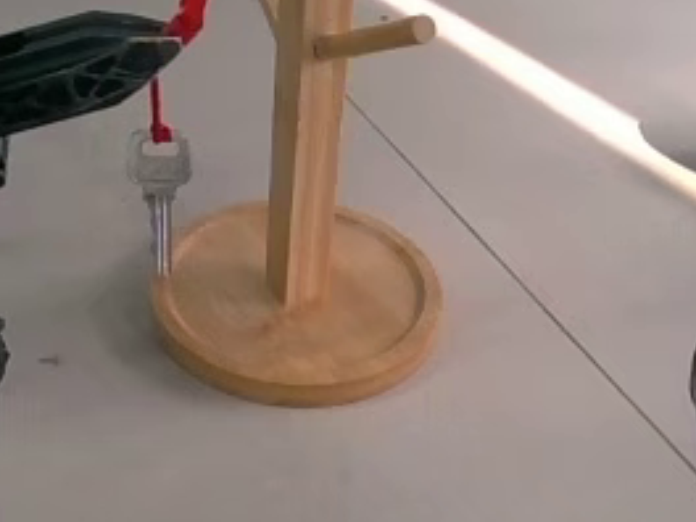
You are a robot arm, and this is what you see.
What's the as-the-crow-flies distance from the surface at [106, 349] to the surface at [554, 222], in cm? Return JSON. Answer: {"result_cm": 22.9}
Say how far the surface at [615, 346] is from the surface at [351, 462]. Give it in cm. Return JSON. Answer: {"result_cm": 13.4}
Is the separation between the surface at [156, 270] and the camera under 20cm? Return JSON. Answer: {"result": false}
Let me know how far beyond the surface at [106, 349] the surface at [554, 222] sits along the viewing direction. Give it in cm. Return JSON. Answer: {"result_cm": 10.1}
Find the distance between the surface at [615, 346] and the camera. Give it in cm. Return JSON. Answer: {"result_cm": 45.1}
